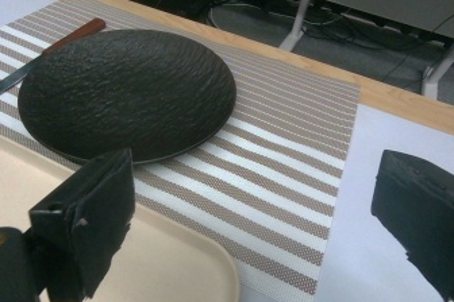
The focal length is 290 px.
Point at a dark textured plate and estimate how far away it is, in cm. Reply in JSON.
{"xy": [126, 89], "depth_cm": 31.0}
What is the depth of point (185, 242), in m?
0.215
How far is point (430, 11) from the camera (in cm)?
131.4
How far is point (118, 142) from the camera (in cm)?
25.8
